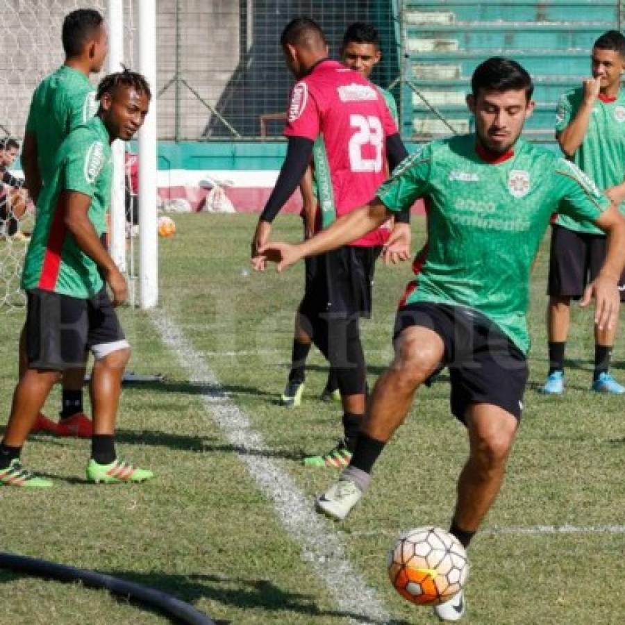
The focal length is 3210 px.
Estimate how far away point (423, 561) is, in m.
9.656
